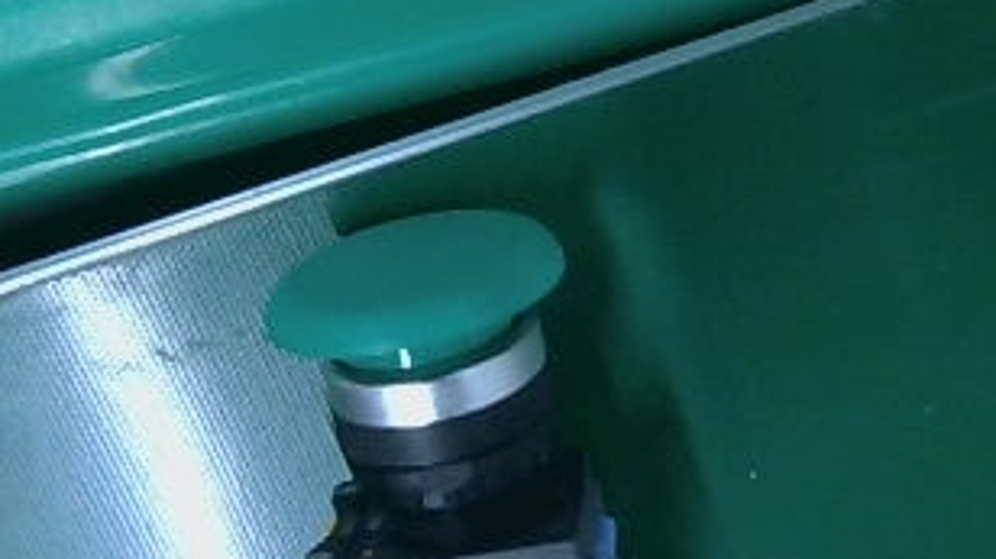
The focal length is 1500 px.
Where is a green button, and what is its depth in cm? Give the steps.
Position in the image: (415, 292)
Edge pixels: (268, 331), (560, 258)
Size in pixels = sqrt((560 - 268)**2 + (331 - 258)**2) = 301 px
Real size ~ 3.8 cm
Depth = focal length * real size / size in pixels = 1500 * 3.8 / 301 = 18.9 cm
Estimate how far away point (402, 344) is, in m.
0.179
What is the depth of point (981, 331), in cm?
21.6
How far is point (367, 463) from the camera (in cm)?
18.7
